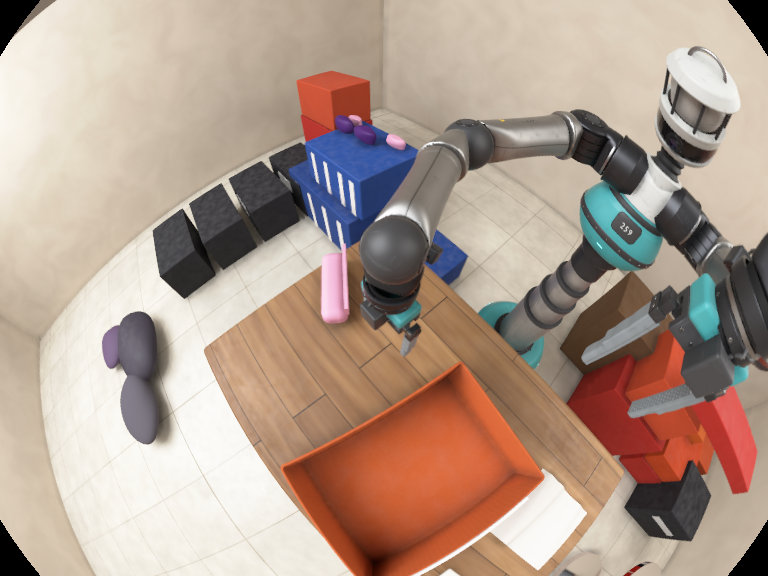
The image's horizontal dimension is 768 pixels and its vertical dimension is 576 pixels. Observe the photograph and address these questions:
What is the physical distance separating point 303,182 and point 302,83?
29.63 inches

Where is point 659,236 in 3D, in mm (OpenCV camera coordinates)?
(568, -106, 341)

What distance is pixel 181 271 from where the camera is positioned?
137.5 centimetres

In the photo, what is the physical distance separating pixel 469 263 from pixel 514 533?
1.53 metres

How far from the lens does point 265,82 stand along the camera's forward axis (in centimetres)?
178.9

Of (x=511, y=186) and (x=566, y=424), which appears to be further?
(x=511, y=186)

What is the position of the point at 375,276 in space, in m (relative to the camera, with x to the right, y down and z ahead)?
(-0.008, -0.011, 0.261)

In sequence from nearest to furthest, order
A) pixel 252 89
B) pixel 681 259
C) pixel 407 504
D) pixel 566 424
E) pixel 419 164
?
pixel 419 164
pixel 407 504
pixel 566 424
pixel 681 259
pixel 252 89

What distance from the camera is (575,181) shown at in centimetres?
167.1

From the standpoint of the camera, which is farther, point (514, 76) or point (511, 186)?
point (511, 186)

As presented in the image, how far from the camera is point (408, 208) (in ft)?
0.88

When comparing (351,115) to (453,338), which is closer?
(453,338)

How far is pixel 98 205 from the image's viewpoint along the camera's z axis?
133.4cm

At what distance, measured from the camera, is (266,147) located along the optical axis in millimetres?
2330

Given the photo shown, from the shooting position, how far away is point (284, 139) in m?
2.40

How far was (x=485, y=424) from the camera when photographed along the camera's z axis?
46.4cm

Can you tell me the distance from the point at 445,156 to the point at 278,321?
1.653 feet

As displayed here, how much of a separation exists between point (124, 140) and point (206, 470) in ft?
8.11

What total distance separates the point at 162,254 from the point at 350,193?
131.5cm

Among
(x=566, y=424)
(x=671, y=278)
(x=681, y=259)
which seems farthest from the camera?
(x=671, y=278)

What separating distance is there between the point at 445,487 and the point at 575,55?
2368 millimetres

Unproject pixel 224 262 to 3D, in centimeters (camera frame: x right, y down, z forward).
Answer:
(-107.8, -17.2, 160.4)

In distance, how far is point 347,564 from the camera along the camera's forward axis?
26.4 centimetres
